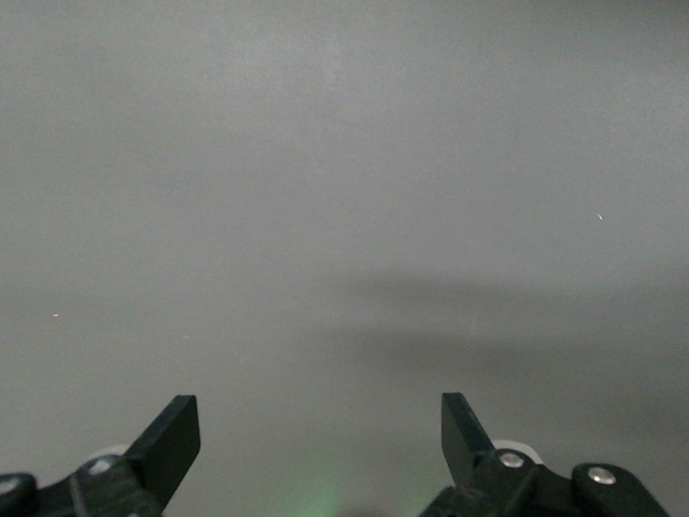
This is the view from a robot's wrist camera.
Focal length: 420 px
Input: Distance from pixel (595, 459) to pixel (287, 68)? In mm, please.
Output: 643 millimeters
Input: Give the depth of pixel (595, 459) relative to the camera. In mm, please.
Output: 564 millimeters
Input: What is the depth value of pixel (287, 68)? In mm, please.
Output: 475 millimeters
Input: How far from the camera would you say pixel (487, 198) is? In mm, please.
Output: 493 millimeters
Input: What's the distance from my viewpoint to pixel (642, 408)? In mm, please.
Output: 542 millimeters
